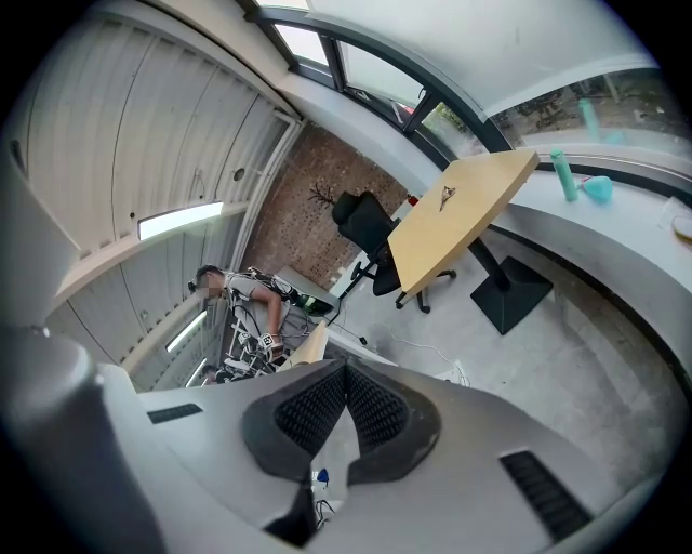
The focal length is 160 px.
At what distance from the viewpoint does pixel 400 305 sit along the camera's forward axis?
171.8 centimetres

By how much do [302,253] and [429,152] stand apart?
291.5 cm

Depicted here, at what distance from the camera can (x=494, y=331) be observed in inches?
30.37

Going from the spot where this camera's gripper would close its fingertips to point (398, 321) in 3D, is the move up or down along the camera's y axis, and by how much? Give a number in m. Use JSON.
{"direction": "down", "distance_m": 0.397}

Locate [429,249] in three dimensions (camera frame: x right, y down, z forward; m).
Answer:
(0.287, -0.105, 0.538)

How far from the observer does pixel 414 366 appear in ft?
3.797

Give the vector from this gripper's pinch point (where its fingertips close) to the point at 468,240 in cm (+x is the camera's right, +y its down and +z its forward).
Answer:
(35.7, -16.5, 30.1)

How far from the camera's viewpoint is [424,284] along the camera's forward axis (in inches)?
19.62

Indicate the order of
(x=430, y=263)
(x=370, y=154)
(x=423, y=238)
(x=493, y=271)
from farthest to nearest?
(x=370, y=154)
(x=493, y=271)
(x=423, y=238)
(x=430, y=263)

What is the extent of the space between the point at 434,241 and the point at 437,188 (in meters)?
0.447

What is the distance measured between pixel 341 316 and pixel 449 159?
306.7 cm

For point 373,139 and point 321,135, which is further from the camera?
point 321,135

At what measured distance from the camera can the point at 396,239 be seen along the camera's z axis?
2.950ft

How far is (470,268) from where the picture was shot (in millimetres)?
1185

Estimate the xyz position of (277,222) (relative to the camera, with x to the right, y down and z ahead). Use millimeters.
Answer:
(-1475, -1186, 3161)

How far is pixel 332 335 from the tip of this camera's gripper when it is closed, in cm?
103.8

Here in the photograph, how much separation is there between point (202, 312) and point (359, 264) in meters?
3.741

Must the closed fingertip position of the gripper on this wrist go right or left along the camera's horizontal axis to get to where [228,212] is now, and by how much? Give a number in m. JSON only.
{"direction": "left", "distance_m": 2.140}

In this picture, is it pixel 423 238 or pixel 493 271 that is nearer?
pixel 423 238

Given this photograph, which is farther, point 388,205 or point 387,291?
point 388,205

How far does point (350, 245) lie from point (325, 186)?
1.231m

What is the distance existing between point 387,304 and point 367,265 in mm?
1375

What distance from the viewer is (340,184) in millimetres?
2748

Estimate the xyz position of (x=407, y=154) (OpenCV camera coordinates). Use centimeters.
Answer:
(65.4, -139.1, 150.8)

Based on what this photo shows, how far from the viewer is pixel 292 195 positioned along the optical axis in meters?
2.885

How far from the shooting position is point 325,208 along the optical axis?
297.3 cm

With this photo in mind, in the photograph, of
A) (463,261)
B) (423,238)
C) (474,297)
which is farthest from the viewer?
(463,261)
